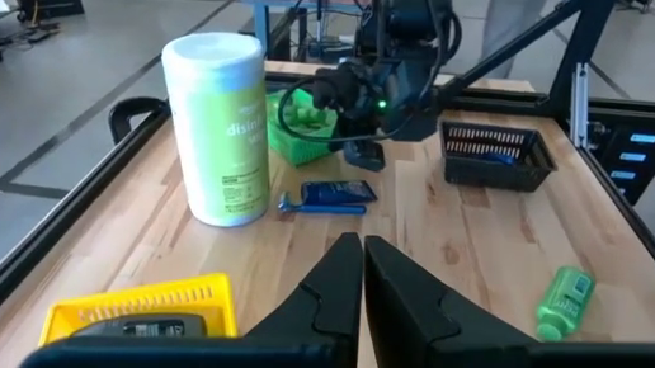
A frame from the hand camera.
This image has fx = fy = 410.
Q1. Along the viewing direction, how far away is the surface at (361, 95)? [inches] Digits only.
A1. 21

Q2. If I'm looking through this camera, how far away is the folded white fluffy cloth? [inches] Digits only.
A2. folded white fluffy cloth not visible

